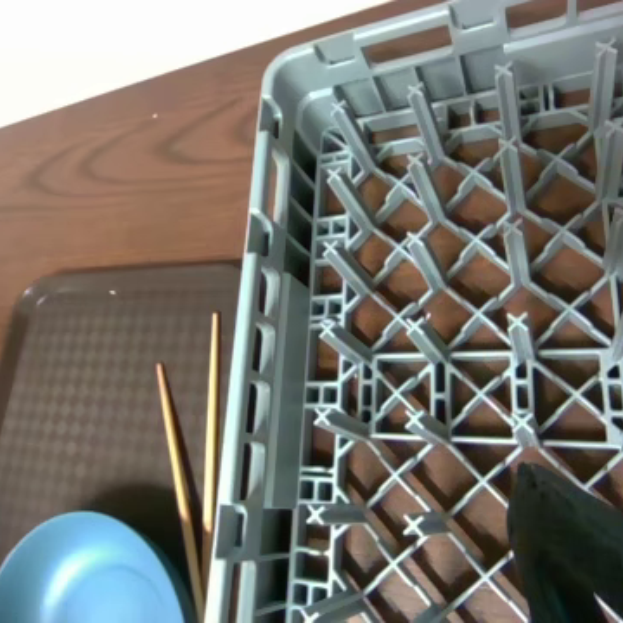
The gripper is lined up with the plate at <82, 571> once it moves fourteen centimetres left and thirty-one centimetres down.
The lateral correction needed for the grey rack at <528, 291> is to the right.
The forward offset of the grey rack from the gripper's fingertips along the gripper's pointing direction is twenty-seven centimetres.
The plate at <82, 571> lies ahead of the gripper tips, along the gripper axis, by twenty-five centimetres.
